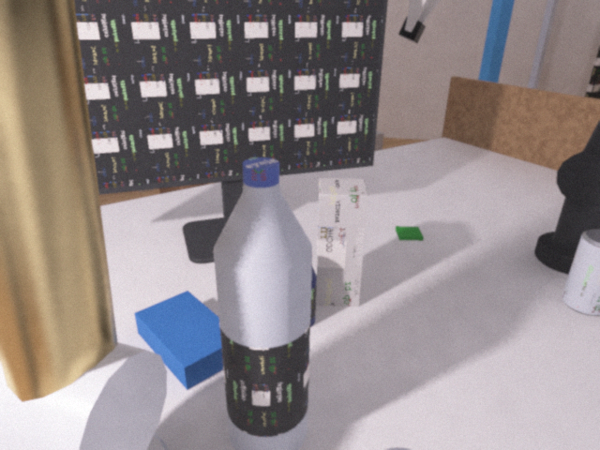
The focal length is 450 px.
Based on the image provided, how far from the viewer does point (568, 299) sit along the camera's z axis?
705 millimetres

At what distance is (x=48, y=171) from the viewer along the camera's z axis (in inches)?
10.37

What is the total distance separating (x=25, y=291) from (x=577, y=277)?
2.368ft

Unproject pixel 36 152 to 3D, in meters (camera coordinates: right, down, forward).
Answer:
(-0.151, -0.042, 0.256)

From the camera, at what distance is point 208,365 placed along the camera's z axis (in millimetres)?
558

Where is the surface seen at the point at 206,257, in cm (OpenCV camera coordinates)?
(-17.1, 5.9, 81.7)

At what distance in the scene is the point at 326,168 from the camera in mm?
903

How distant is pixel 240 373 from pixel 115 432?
11.8 centimetres

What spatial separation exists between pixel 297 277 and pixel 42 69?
0.231 meters

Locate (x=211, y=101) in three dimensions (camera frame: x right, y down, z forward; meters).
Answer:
(-0.154, -0.214, 0.774)

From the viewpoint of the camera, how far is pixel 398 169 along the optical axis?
129.9 cm

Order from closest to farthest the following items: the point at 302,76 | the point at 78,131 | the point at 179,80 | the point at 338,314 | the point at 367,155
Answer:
the point at 78,131 < the point at 338,314 < the point at 179,80 < the point at 302,76 < the point at 367,155

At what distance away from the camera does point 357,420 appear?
51.3 centimetres

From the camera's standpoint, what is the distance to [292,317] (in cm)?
39.1

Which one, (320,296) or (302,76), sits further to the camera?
(302,76)

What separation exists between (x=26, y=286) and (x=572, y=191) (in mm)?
797

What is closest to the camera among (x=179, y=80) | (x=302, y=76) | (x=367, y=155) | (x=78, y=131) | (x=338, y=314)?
(x=78, y=131)

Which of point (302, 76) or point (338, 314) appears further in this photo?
point (302, 76)

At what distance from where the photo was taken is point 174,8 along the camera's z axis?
2.284ft

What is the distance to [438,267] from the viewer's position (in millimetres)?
814

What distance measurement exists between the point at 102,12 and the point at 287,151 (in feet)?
1.232

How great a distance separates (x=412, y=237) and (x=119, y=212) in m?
0.649
